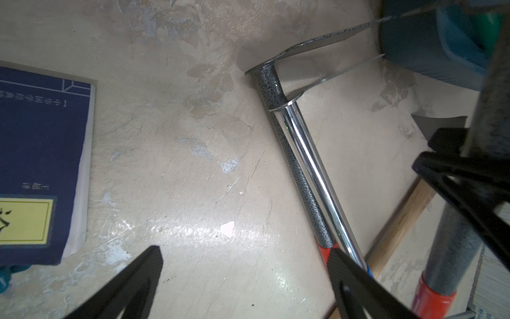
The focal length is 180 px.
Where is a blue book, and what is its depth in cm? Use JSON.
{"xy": [46, 105], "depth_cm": 13.2}
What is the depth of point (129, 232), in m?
0.167
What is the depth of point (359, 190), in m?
0.273
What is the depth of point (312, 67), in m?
0.221
